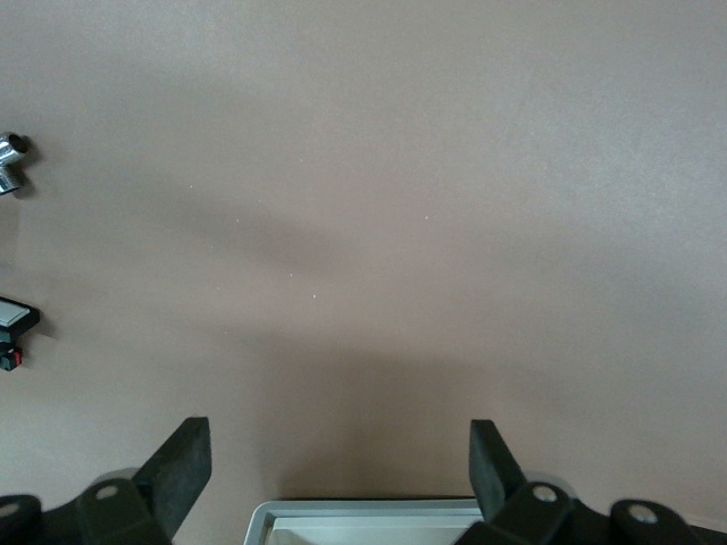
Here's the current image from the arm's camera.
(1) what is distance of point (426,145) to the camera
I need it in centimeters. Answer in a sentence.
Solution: The camera sees point (426,145) at a depth of 31.8 cm.
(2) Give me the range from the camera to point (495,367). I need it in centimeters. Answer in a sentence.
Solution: Along the camera's viewing axis, point (495,367) is 37.4 cm out.
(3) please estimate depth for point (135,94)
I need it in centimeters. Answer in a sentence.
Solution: The range from the camera to point (135,94) is 31.6 cm.
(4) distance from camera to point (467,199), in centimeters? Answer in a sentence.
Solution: The distance from the camera to point (467,199) is 32.9 cm.
